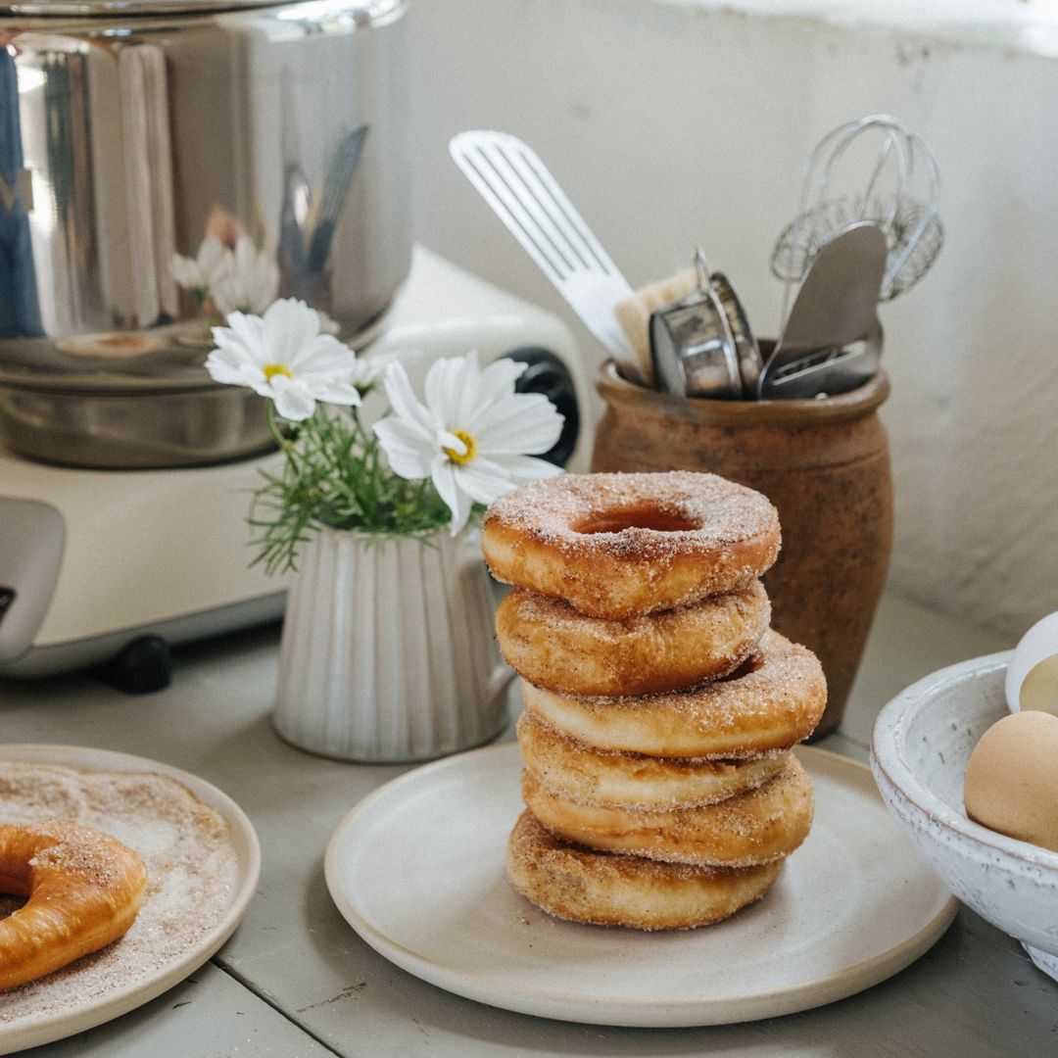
1. The terracotta pottery @ 801,487, length end to end?
0.146 m end to end.
2. From this photo, how wide is the wire whisk @ 871,201?
My estimate is 0.076 m.
3. The cinnamon sugar doughnut @ 703,710 and the white ceramic plate @ 626,974: which is the larger item?
That would be the white ceramic plate.
